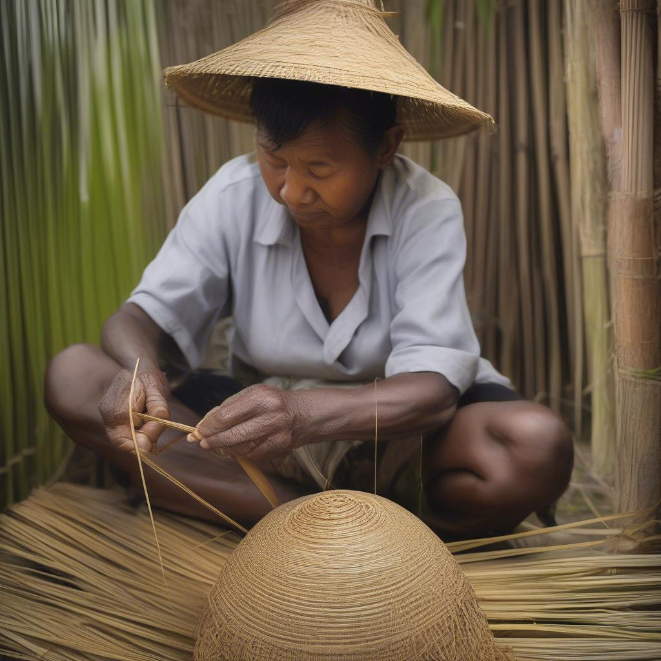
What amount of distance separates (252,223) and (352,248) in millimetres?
228

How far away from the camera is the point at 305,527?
41.9 inches

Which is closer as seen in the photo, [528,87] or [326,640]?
[326,640]

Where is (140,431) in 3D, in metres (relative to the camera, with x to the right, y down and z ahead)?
(-0.30, 0.16, 1.26)

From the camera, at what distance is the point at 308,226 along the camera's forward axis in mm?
1532

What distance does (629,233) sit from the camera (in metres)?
1.34

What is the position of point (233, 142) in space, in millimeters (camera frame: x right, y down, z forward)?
(-275, -531, 2252)

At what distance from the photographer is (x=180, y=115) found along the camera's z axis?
2.19 m

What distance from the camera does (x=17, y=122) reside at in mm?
1681

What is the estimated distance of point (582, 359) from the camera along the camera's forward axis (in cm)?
221

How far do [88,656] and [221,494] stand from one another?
1.44ft

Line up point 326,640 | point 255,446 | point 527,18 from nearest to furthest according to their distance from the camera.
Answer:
point 326,640, point 255,446, point 527,18

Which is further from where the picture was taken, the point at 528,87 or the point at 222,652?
the point at 528,87

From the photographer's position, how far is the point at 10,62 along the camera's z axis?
1.64 metres

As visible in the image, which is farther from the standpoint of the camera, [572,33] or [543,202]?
[543,202]

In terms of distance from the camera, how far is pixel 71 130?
73.2 inches

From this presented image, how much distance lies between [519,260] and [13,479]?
149 cm

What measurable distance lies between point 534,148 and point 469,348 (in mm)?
990

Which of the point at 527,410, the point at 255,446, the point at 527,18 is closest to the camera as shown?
the point at 255,446

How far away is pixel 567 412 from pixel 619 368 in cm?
104

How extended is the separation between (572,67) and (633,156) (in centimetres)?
41

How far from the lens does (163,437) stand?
165 cm

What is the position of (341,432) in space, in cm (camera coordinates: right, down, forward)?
(2, 17, 134)
